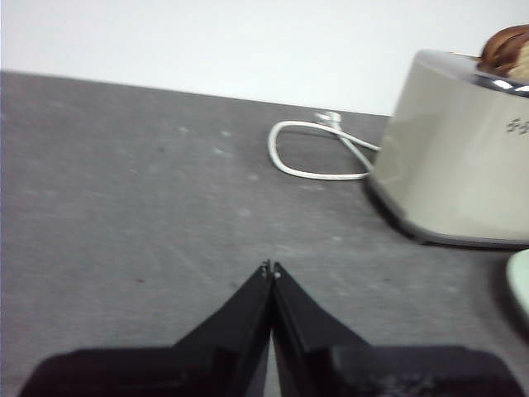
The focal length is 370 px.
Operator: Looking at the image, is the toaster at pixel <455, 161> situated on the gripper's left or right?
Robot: right
